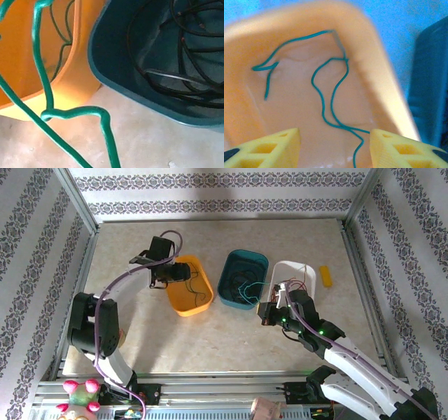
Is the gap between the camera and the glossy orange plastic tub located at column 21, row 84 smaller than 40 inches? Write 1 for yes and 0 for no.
1
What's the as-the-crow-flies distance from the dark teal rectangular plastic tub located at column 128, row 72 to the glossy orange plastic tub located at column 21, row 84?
6.9 inches
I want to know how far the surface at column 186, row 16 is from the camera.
11.5 inches
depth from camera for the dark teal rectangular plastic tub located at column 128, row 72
11.4 inches
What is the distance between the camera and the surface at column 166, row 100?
10.5 inches
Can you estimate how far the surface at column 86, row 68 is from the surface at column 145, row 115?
2.8 inches
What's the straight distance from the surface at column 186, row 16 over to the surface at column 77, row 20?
4.2 inches
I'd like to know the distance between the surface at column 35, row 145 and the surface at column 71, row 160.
2.4 inches
